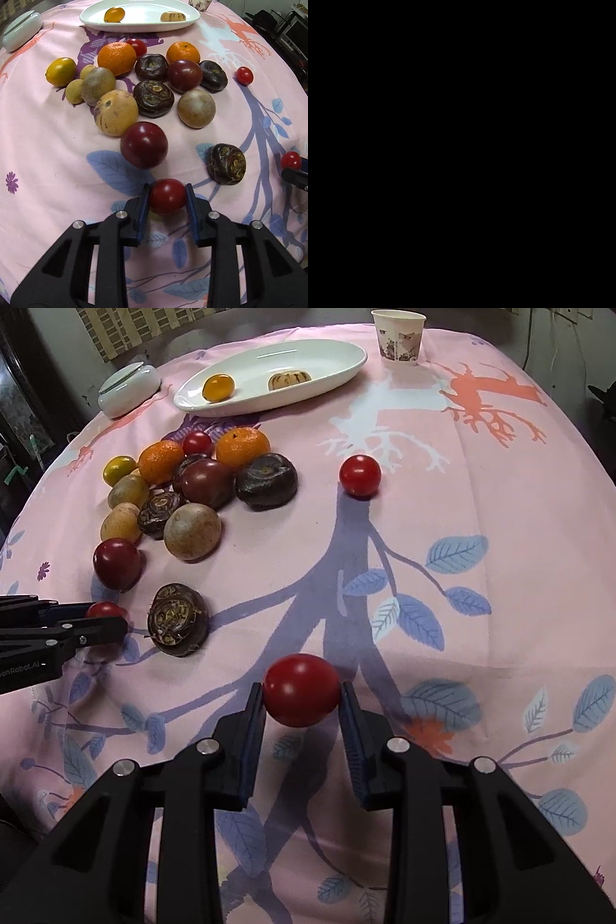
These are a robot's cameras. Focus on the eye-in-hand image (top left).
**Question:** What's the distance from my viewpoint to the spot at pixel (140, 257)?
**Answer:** I'd estimate 10.4 cm.

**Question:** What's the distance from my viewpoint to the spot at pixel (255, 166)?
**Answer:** I'd estimate 14.4 cm.

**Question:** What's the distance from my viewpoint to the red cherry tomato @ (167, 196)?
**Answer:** I'd estimate 10.5 cm.

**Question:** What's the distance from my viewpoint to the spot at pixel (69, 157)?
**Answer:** I'd estimate 13.1 cm.

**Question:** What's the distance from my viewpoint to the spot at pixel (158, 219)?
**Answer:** I'd estimate 11.6 cm.

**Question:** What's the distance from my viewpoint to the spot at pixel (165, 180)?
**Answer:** I'd estimate 11.4 cm.

